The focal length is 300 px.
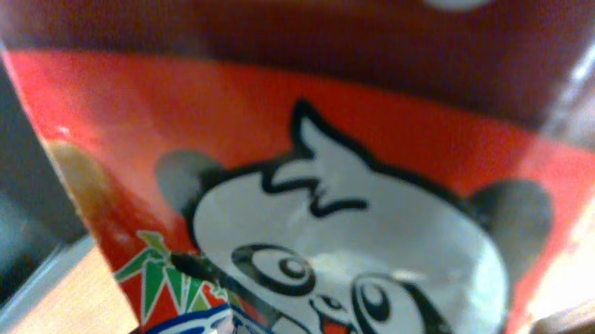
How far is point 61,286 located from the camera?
27.9 centimetres

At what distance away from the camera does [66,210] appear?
0.189 m

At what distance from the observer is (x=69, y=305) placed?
28.6 centimetres

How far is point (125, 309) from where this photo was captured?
27.9 centimetres

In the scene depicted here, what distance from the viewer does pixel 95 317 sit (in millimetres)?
287

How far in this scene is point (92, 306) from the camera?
0.929ft

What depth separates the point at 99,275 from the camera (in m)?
0.270

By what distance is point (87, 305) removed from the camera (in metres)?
0.283
